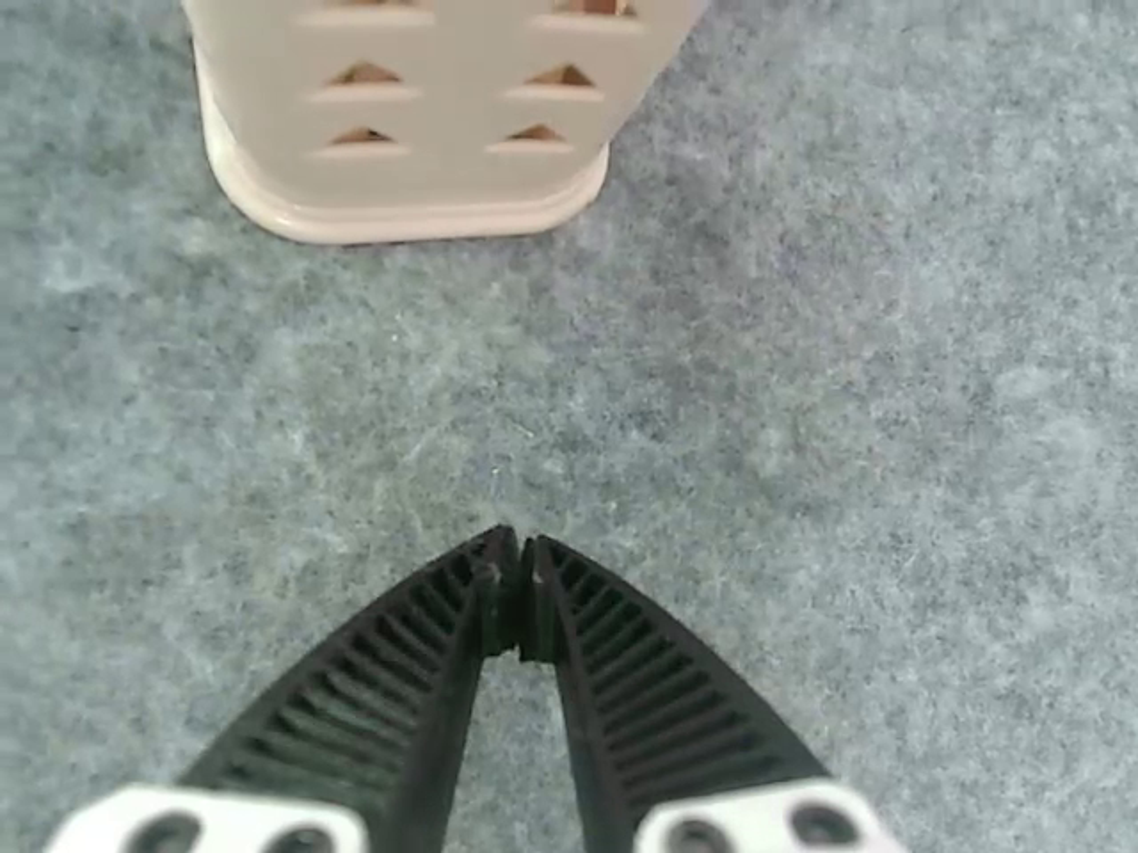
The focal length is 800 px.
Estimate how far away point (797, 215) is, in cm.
17.1
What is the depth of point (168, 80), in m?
0.139
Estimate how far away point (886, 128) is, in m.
0.182
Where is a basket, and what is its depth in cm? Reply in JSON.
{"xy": [409, 125], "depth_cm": 11.7}
